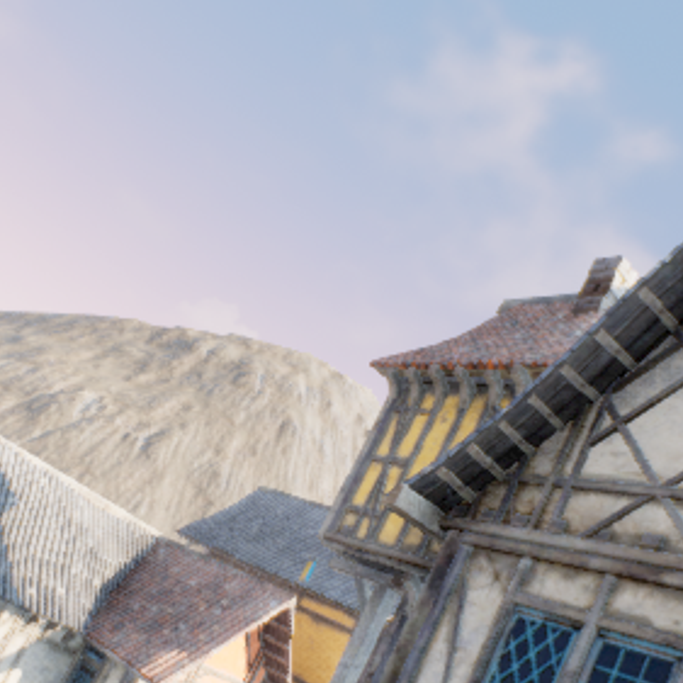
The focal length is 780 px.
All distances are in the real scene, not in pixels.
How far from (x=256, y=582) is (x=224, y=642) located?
235 centimetres

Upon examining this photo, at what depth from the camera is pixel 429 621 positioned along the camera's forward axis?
7343 millimetres

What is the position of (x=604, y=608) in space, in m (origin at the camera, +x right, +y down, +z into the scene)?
(2.07, 2.17, 6.19)

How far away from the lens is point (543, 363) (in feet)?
34.7

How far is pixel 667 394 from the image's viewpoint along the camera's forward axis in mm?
7156

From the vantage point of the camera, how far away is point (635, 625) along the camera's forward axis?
5.89m

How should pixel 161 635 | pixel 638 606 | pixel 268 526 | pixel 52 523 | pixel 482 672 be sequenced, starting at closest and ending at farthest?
pixel 638 606
pixel 482 672
pixel 161 635
pixel 52 523
pixel 268 526

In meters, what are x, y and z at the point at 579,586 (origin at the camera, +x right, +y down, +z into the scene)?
(1.96, 2.08, 6.49)

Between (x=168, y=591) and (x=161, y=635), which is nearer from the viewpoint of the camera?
(x=161, y=635)

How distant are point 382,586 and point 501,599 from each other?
487 centimetres

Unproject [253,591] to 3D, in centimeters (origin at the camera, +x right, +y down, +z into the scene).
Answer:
(-211, 607, 1785)

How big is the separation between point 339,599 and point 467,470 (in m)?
13.6

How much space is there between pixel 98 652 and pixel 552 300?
1241cm

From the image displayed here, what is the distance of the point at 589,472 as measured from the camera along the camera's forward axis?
723 cm

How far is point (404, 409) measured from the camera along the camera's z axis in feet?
41.0

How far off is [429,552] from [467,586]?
3046 mm

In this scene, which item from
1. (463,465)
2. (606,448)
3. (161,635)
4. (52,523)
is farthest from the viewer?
(52,523)

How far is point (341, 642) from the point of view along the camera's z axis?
19863 mm

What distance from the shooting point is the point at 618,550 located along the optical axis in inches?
253

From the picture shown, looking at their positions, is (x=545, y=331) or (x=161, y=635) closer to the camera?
(x=545, y=331)

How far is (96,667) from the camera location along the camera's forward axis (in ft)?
54.0

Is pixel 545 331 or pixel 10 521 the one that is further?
pixel 10 521

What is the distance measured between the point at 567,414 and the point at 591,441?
1.43 ft
